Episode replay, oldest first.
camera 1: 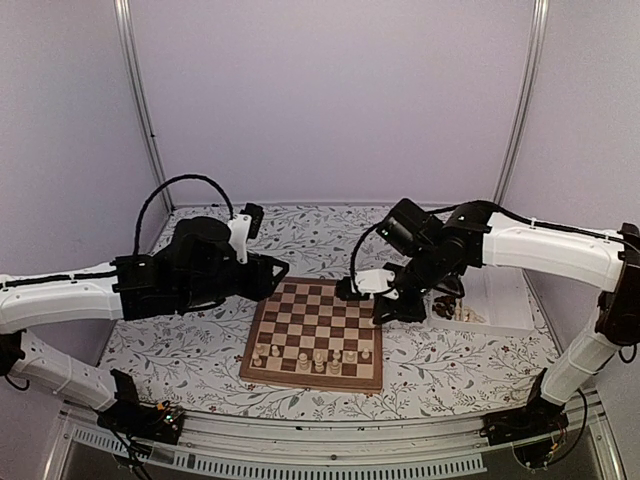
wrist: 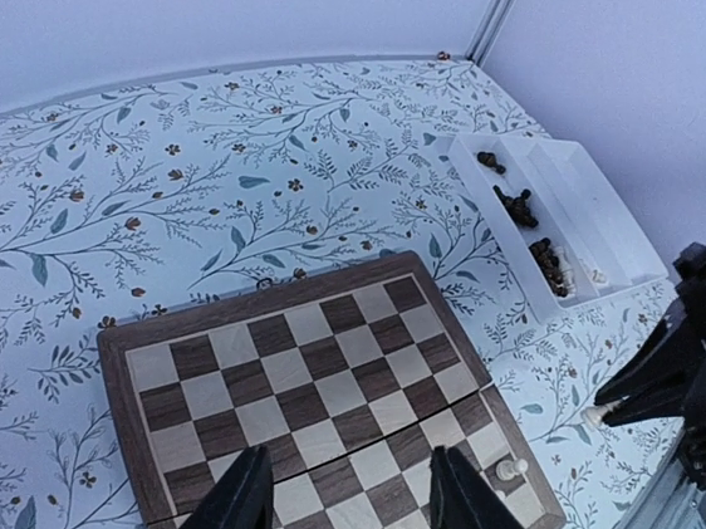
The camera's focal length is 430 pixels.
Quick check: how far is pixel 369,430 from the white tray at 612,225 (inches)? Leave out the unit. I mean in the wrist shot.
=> 20.0
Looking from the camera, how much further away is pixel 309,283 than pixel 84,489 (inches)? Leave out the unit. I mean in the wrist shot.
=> 4.7
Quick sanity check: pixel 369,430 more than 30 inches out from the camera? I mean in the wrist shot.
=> no
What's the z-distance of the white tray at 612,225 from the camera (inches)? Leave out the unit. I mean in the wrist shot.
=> 22.6
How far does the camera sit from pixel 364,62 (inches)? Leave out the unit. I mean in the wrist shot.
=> 25.1
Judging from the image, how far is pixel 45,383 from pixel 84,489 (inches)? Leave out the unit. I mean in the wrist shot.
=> 3.4
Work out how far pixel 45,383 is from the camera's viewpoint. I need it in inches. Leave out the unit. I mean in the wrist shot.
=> 10.3
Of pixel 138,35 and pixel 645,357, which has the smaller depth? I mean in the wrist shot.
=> pixel 645,357
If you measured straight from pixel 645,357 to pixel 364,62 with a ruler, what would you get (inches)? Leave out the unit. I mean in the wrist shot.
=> 23.6
